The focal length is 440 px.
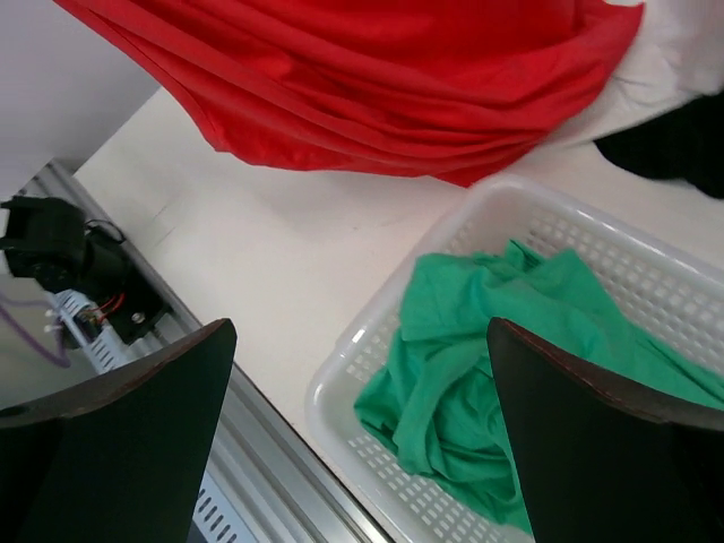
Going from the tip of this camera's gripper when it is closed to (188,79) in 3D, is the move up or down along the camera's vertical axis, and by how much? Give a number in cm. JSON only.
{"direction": "up", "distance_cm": 15.2}

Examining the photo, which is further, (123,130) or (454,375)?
(123,130)

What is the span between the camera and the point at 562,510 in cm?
9.6

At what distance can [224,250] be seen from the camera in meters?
0.55

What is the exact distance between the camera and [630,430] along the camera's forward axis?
7.1cm

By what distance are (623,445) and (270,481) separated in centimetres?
41.3

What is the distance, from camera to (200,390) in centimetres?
12.1

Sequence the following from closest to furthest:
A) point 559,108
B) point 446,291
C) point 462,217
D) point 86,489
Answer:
1. point 86,489
2. point 446,291
3. point 462,217
4. point 559,108

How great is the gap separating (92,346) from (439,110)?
0.50 metres

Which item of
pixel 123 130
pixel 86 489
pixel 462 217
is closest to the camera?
pixel 86 489

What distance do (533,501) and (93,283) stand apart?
0.55 meters

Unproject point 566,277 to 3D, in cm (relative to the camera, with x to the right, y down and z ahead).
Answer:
(15.6, 0.0, 33.8)

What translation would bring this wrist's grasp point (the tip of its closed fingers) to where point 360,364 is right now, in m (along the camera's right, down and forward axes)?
(-0.001, 0.053, 0.206)

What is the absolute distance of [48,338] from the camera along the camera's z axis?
22.83 inches

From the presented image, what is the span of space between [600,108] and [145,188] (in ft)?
1.95

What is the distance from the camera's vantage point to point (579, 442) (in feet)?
0.29

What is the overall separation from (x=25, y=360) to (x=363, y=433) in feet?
1.65

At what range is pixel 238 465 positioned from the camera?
440mm

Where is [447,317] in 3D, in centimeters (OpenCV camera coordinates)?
(6.3, 3.0, 33.0)

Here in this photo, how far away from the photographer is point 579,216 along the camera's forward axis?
1.082ft

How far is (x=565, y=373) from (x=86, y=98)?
85.2 centimetres

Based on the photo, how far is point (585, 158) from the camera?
1.505 feet

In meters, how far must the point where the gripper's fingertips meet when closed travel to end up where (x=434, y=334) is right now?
0.20

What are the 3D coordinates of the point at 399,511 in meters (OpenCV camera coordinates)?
(0.024, 0.155, 0.290)

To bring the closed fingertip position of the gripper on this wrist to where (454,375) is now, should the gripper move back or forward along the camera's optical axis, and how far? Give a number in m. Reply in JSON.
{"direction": "forward", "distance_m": 0.151}

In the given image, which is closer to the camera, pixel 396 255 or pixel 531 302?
pixel 531 302
